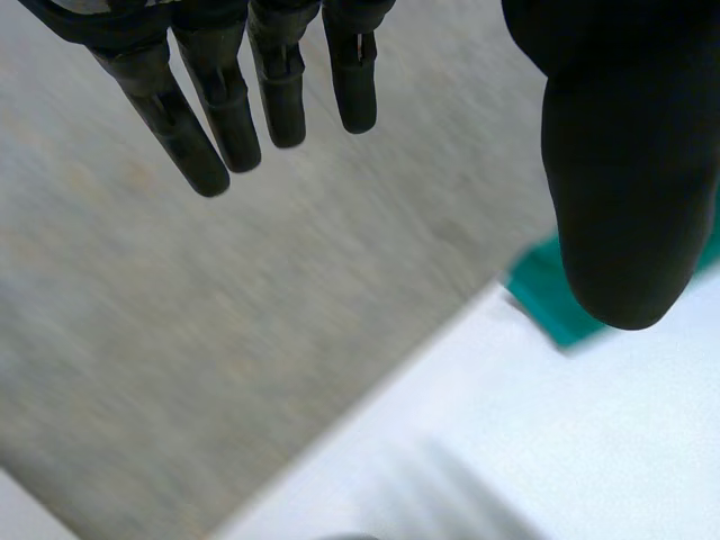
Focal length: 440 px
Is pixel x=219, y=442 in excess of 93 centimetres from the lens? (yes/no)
No.
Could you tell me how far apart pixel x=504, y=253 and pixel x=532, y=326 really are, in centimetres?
16.5 centimetres.
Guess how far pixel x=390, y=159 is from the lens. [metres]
0.604 metres.
